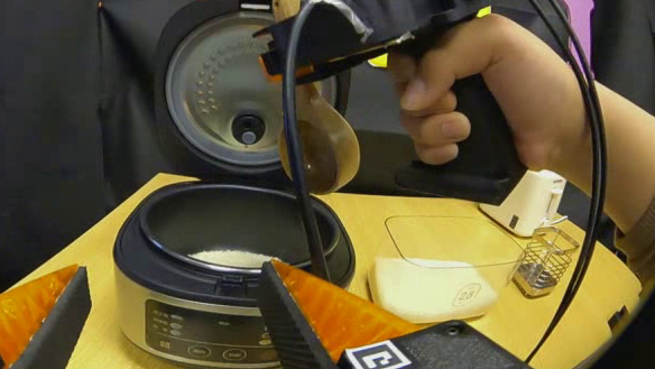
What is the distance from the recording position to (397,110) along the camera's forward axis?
82.4cm

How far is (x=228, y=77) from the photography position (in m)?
0.355

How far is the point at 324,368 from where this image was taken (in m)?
0.085

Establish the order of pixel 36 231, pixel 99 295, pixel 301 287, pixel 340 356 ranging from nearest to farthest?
pixel 340 356 → pixel 301 287 → pixel 99 295 → pixel 36 231

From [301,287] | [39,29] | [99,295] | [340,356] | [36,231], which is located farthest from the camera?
[36,231]

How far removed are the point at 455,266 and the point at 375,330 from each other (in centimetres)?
46.3

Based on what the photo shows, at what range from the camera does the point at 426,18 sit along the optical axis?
14.3cm

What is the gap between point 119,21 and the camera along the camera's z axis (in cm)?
70.8

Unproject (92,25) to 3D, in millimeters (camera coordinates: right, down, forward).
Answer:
(-599, -480, 699)

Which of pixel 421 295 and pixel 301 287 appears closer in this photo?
pixel 301 287

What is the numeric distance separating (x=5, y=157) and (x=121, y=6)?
0.557 metres

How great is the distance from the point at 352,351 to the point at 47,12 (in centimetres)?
97.1

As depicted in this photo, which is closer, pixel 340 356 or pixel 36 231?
pixel 340 356

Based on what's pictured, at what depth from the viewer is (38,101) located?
0.631 meters

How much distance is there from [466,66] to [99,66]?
0.943 metres

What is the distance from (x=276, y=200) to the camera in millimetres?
399

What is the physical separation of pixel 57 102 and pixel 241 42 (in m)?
0.684

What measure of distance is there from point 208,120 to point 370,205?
1.759 feet

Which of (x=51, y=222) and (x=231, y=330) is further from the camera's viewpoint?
(x=51, y=222)

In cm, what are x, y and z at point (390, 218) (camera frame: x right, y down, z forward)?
(14.1, 8.4, 77.2)

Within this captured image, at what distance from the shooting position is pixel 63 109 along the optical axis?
27.67 inches

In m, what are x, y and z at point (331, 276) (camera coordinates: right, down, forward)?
(0.008, 0.082, 0.279)

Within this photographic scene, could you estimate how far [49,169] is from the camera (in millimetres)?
716
